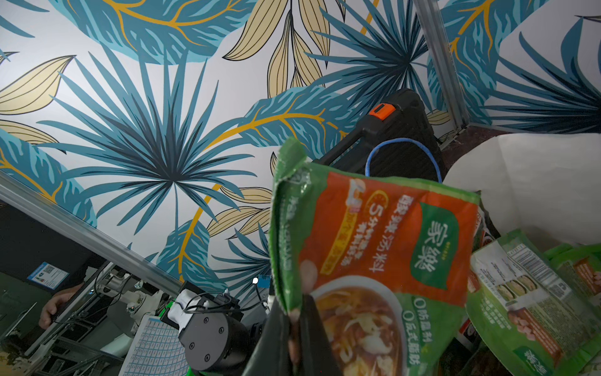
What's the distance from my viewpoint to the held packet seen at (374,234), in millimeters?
97 mm

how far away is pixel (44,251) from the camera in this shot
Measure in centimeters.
58.6 cm

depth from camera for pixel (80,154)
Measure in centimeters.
48.0 cm

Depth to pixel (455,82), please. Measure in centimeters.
62.3 cm

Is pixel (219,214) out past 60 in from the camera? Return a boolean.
false

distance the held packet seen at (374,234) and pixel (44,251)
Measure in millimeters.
894 mm

